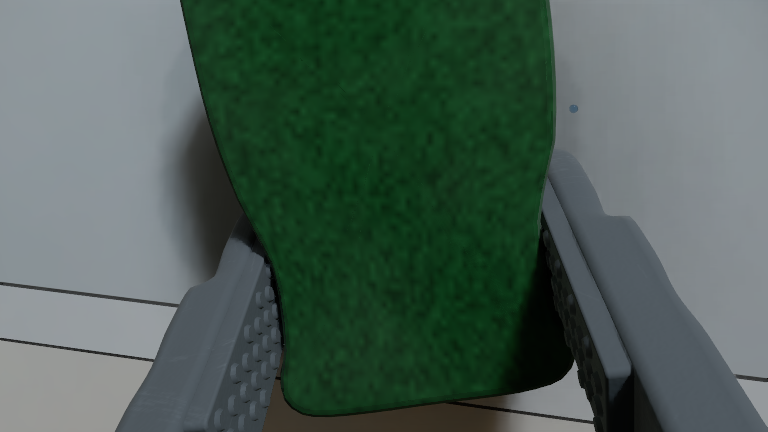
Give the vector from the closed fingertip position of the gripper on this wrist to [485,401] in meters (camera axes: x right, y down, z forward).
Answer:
(0.019, 0.052, 0.004)

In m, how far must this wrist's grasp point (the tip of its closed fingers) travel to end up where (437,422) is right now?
0.058

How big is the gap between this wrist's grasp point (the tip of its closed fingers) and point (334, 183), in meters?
0.035

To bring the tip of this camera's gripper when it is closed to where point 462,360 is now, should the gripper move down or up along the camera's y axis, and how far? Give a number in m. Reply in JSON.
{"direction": "down", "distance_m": 0.032}

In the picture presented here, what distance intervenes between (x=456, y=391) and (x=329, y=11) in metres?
0.070

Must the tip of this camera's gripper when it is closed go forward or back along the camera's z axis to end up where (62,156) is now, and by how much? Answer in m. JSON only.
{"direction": "forward", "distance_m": 0.019}

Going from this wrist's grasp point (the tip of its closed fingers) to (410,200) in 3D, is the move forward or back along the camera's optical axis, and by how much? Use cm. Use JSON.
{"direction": "back", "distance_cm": 3.4}

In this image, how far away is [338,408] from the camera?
10.4 centimetres

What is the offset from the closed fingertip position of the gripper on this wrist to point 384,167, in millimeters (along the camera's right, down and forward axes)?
(-5, -2, -34)

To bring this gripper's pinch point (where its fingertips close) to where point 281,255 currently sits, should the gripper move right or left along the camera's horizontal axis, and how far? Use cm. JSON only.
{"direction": "left", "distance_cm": 2.4}

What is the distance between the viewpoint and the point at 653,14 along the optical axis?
0.132m

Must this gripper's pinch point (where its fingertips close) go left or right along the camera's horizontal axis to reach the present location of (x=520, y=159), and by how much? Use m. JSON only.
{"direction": "right", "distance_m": 0.018}

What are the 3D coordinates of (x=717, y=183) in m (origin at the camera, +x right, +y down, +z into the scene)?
(0.076, -0.007, 0.131)

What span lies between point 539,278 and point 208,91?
0.068 metres

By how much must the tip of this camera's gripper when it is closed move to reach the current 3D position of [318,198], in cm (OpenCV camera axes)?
(-1.7, 0.4, -3.2)

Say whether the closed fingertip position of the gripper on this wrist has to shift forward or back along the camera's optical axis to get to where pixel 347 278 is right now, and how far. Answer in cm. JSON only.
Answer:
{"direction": "back", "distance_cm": 3.2}

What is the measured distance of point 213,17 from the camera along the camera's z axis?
0.342ft

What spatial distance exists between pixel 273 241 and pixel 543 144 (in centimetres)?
5.0

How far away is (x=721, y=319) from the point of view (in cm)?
13.1

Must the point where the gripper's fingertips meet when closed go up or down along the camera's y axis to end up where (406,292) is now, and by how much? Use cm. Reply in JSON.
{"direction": "down", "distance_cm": 2.0}
